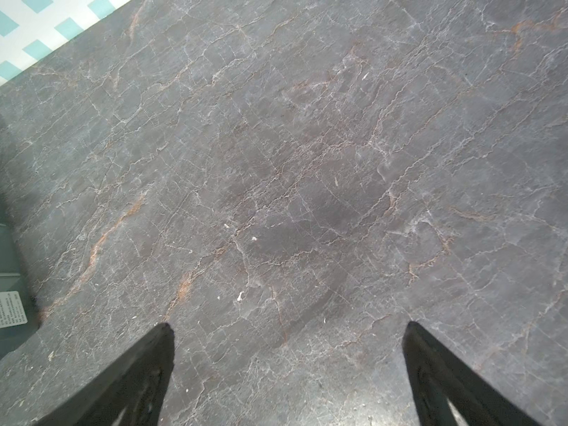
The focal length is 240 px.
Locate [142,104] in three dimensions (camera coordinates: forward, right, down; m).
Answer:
(0.278, -0.165, -0.120)

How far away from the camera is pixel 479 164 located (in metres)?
0.18

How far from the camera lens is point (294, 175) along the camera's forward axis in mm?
217

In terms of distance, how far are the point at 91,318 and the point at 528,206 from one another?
1.259 ft

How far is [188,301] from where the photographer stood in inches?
8.57

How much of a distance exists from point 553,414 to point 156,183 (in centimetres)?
34.7

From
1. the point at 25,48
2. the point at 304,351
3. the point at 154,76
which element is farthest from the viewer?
the point at 25,48

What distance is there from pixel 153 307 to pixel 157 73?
246 millimetres

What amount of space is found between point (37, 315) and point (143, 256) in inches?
5.16

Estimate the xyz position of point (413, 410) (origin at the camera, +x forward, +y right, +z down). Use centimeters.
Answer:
(16.4, 8.7, 12.5)

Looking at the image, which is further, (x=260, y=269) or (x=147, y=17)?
(x=147, y=17)

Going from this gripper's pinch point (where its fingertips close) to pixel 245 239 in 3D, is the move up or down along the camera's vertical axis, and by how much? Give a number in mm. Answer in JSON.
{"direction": "up", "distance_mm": 26}

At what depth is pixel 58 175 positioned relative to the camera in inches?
11.31

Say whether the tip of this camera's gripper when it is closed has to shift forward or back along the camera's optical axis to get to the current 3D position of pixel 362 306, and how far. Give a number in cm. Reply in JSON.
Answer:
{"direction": "forward", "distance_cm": 8.7}

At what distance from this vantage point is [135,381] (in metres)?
0.07

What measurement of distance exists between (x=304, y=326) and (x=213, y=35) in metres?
0.31

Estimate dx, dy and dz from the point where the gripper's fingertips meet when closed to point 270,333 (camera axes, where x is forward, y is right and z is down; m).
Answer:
(0.100, -0.011, 0.043)

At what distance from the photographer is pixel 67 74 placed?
0.32 metres

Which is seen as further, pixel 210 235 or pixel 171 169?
pixel 171 169

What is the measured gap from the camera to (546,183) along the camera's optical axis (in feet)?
0.56

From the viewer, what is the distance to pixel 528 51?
18.9cm

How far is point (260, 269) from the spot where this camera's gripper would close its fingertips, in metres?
0.11

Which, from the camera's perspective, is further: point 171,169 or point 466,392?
point 171,169

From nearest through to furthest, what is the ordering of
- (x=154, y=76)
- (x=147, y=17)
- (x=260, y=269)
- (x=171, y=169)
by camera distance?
(x=260, y=269) < (x=171, y=169) < (x=154, y=76) < (x=147, y=17)

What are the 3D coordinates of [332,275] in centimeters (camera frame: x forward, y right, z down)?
(19.3, 3.9, 4.6)

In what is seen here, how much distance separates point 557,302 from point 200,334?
0.857 ft

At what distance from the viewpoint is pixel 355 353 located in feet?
0.59
